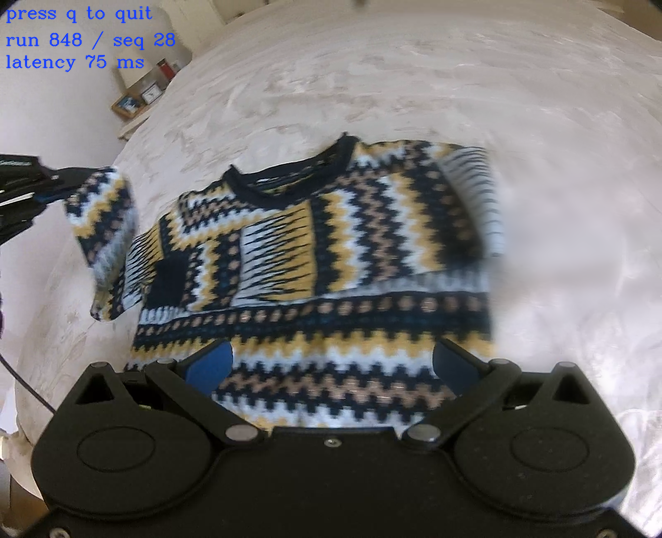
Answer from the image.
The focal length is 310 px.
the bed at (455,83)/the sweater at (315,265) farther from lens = The bed
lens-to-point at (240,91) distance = 0.600 m
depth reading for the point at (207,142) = 0.504 m
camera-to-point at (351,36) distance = 0.582 m
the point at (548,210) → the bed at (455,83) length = 0.250 m
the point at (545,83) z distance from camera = 0.285 m
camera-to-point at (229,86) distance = 0.654 m
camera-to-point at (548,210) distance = 0.214 m
